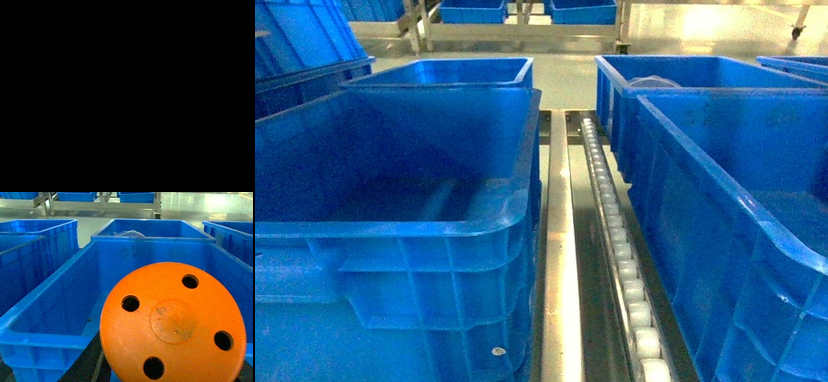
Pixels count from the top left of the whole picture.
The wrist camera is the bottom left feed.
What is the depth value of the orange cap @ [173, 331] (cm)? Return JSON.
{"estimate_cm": 6.3}
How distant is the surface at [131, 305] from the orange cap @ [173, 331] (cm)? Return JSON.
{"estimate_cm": 1.6}
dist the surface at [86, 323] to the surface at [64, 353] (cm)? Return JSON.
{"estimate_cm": 29.2}
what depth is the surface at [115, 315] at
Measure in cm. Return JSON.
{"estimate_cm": 6.7}
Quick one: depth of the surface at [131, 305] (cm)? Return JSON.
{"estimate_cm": 6.9}
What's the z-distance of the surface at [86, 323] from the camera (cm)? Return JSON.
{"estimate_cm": 45.5}
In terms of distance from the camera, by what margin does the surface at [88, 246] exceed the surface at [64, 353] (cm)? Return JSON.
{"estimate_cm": 30.7}
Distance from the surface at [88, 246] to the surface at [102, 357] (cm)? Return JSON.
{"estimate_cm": 42.8}
